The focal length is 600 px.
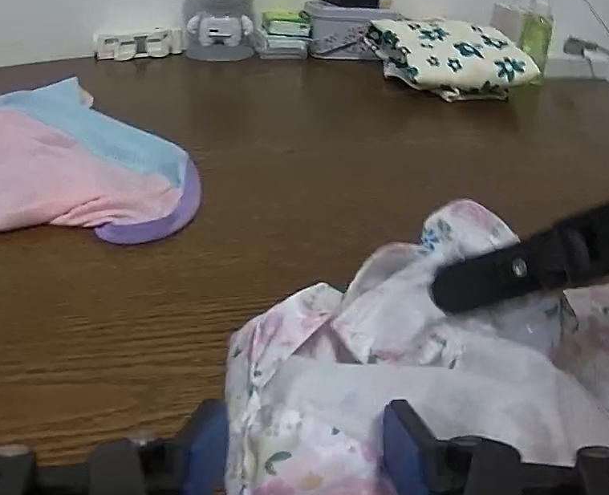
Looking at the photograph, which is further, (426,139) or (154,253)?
(426,139)

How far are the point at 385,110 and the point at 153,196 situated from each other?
268mm

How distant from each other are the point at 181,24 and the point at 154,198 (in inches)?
17.12

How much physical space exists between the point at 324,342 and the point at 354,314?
1.4 cm

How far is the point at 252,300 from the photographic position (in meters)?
0.280

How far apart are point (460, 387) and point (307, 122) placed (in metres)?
0.360

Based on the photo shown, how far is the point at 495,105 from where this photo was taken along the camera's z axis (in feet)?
1.906

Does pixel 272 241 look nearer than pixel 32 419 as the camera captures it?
No

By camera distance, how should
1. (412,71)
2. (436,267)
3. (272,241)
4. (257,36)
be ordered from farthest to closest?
(257,36) > (412,71) > (272,241) > (436,267)

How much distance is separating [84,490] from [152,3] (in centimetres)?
69.4

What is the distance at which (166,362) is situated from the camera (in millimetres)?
240

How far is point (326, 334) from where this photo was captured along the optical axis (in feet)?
0.595

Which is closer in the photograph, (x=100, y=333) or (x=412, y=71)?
(x=100, y=333)

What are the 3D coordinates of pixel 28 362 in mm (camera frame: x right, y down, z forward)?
(-118, 48, 232)

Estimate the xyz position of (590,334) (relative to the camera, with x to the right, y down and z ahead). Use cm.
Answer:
(12.8, 3.8, 24.3)

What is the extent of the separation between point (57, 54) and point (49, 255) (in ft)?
1.559

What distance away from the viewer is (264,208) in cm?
36.0

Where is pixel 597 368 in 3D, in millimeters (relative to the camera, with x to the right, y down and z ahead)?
(127, 52, 233)

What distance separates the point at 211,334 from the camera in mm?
258

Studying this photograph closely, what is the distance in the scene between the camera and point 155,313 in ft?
0.877

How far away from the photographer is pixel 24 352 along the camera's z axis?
9.33 inches

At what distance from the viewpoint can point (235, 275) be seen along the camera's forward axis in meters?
0.297

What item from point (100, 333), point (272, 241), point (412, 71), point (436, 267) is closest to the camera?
point (436, 267)
